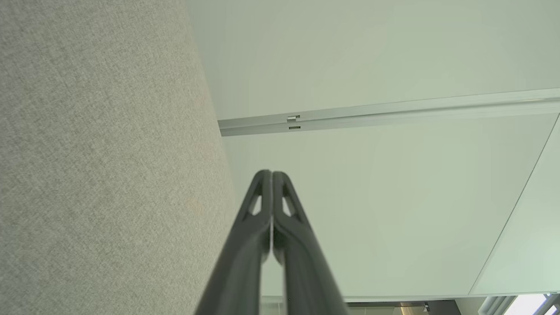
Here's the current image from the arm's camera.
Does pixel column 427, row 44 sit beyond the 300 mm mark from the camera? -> Yep
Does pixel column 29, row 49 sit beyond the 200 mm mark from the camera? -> Nope
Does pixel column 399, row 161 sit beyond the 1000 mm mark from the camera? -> Nope
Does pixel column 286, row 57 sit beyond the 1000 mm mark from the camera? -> Nope
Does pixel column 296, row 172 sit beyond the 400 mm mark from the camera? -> Yep
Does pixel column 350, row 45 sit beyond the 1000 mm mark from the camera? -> Nope
